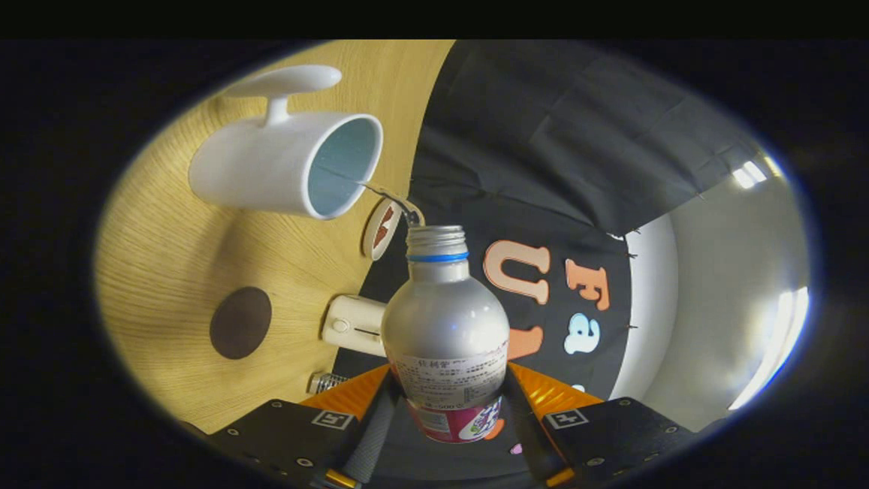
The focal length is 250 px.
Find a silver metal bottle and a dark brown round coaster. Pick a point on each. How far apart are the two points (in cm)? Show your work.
Silver metal bottle: at (446, 319), depth ≈ 10.0 cm
Dark brown round coaster: at (242, 315), depth ≈ 18.9 cm
Gap in the image plane ≈ 21.2 cm
Depth gap = 18.9 - 10.0 = 8.9 cm
Total distance = √(gap in the image plane² + depth gap²) = √(21.2² + 8.9²) = 23.0 cm
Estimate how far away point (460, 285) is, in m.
0.109
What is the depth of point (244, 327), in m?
0.194
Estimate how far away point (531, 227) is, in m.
0.993
